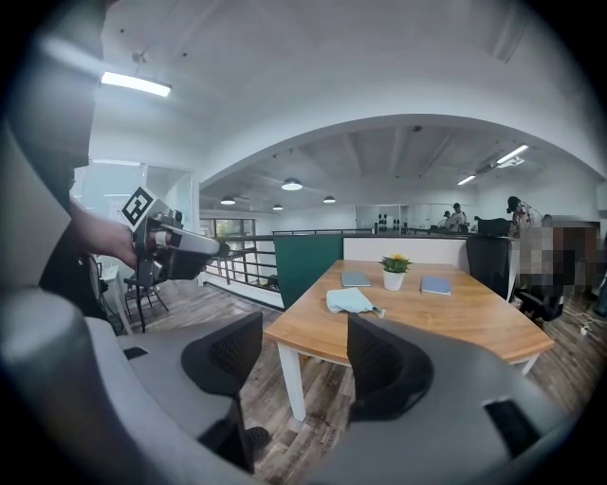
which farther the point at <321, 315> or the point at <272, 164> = the point at <272, 164>
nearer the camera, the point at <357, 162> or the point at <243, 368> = the point at <243, 368>
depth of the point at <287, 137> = 1.51 meters
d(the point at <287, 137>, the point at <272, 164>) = 2.64 meters
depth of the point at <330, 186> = 5.34 meters
